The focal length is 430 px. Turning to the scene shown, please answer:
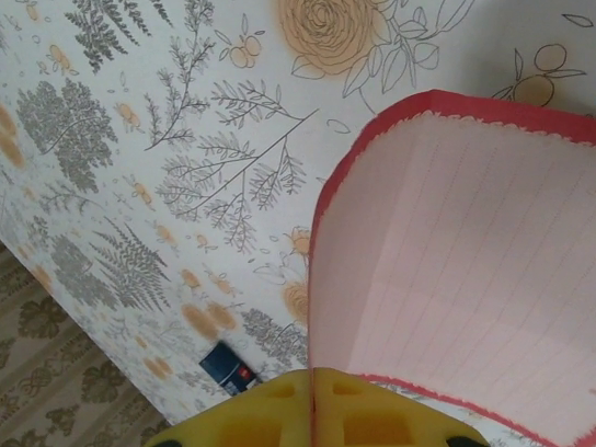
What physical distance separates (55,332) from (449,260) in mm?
698

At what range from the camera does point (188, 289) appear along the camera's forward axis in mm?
353

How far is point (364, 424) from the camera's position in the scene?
0.071 metres

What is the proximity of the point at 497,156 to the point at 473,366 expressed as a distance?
110mm

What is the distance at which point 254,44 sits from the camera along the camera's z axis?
18.1 centimetres

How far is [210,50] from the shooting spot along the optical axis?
0.196 meters

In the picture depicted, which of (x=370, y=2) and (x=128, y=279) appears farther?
(x=128, y=279)

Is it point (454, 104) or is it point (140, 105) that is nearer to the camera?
point (454, 104)

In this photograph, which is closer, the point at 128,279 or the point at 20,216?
the point at 128,279

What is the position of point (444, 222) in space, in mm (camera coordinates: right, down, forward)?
(57, 0, 164)

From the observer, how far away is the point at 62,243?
1.529 ft

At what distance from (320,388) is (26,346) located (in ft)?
2.392

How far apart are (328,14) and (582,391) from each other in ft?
0.611

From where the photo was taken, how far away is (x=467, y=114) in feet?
0.460

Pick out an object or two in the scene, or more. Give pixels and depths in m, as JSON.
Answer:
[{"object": "letter", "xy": [480, 294], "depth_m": 0.176}]

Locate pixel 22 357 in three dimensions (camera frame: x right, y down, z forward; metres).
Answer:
(-0.417, 0.203, 0.648)

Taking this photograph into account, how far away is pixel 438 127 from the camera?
5.73 inches

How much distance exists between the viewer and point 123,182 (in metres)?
0.312
